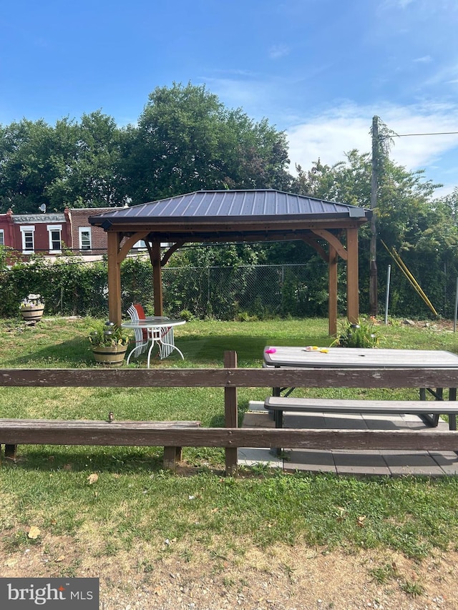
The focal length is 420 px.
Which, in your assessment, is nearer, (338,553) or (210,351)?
(338,553)

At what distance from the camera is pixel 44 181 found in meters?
38.2

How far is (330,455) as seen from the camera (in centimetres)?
341

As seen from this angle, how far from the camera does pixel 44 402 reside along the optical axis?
16.0 feet

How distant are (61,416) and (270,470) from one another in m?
2.38

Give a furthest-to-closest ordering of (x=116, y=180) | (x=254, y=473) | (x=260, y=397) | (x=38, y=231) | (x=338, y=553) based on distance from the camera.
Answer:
(x=116, y=180), (x=38, y=231), (x=260, y=397), (x=254, y=473), (x=338, y=553)

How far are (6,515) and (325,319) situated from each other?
36.7ft

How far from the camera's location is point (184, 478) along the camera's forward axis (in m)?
2.97

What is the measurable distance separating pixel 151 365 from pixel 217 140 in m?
28.3

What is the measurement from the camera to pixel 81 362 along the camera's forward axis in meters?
7.01

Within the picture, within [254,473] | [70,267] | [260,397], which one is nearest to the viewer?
[254,473]

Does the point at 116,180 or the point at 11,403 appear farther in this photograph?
the point at 116,180

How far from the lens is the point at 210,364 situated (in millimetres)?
6824

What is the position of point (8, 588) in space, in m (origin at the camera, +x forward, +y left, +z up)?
(1.94, 1.02, -1.31)

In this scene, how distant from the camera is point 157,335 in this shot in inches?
314

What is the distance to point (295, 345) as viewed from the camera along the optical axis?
807cm

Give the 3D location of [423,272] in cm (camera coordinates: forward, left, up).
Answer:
(1357, -626, 106)

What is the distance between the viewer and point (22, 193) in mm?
39500

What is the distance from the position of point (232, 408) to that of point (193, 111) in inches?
1364

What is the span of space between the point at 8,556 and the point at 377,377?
2457 millimetres

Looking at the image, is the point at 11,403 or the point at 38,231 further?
the point at 38,231

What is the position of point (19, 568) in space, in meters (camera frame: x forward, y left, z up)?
(2.07, 1.03, -1.29)

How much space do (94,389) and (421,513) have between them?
414 cm
